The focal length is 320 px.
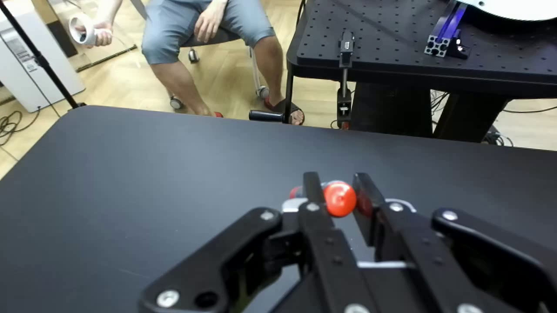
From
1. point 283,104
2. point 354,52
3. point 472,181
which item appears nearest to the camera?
point 472,181

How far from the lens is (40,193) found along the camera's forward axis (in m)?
0.51

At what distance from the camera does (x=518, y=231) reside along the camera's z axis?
40.8 cm

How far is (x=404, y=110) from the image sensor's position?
0.99 meters

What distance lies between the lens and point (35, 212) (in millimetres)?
482

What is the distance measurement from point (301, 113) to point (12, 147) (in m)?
1.55

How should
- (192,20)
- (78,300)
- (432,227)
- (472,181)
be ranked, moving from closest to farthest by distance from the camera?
(432,227) < (78,300) < (472,181) < (192,20)

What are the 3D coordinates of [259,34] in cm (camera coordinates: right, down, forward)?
(-8.5, -50.7, 130.3)

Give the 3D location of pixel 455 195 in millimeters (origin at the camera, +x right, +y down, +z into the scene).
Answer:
(247, 53, 448)

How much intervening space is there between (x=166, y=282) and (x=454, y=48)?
536 mm

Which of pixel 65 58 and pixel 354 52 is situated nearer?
pixel 354 52

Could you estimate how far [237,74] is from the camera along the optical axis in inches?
77.26

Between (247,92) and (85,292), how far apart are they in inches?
61.03

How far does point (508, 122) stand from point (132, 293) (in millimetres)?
1802

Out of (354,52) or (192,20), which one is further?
(192,20)

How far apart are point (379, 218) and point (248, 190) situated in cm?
36.3

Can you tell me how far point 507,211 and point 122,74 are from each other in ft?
7.30

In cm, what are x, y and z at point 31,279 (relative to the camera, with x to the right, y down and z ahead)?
(-32.1, 15.7, 41.4)

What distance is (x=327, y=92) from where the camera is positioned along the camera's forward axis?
177.8cm

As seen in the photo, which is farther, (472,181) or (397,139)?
(397,139)

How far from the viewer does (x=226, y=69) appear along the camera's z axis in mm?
2004

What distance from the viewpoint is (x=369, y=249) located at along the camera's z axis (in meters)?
0.41

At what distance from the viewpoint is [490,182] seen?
0.46 m
